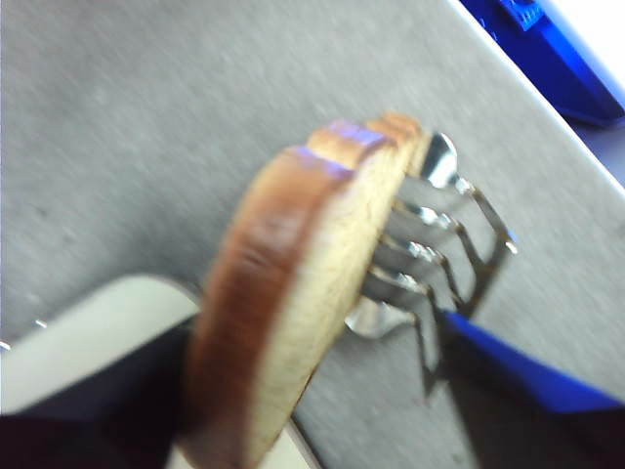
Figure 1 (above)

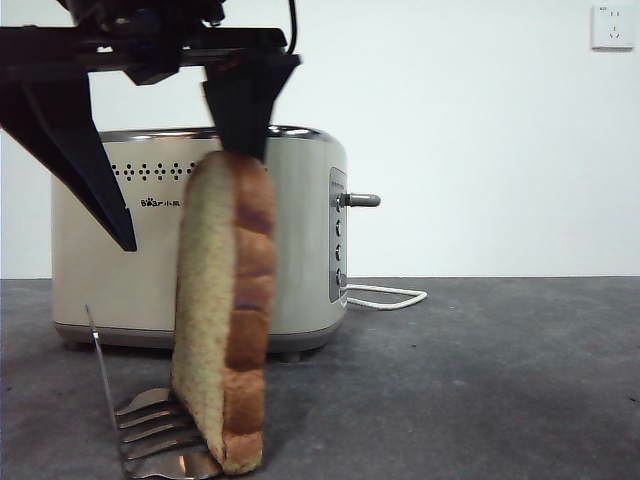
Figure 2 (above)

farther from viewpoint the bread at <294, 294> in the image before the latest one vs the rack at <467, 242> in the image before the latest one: The rack
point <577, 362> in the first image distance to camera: 22.5cm
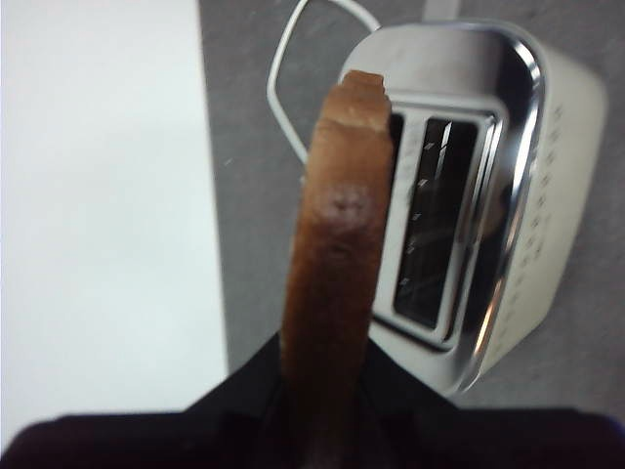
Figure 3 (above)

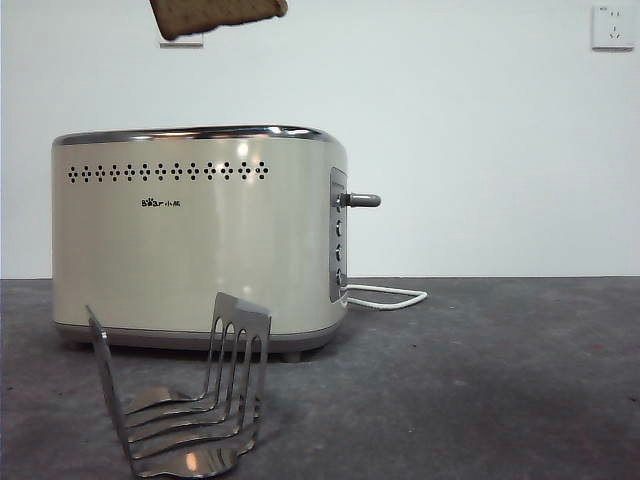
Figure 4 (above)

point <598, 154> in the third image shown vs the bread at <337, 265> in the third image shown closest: The bread at <337, 265> in the third image shown
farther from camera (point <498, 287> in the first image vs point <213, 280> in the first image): Point <498, 287> in the first image
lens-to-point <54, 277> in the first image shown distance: 30.2cm
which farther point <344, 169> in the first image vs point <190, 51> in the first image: Point <190, 51> in the first image
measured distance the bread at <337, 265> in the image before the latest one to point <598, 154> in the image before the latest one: 38.8cm
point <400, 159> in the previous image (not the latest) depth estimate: 30.1cm
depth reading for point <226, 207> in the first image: 24.9cm
